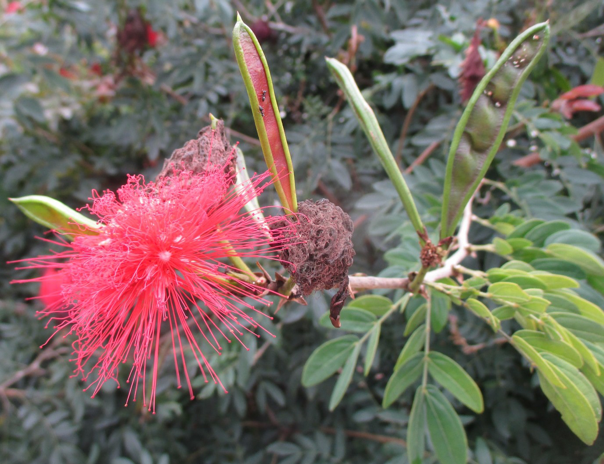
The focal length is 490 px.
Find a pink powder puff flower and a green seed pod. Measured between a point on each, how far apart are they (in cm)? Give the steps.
Pink powder puff flower: pixel (158, 277), depth ≈ 16.8 cm
Green seed pod: pixel (487, 122), depth ≈ 16.5 cm
Difference across the image ≈ 12.4 cm
Depth difference = 16.8 - 16.5 = 0.3 cm
Total distance = sqrt(difference across the image^2 + depth difference^2) = sqrt(12.4^2 + 0.3^2) = 12.4 cm
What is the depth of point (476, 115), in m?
0.165
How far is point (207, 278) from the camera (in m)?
0.170
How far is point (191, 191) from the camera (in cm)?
16.7
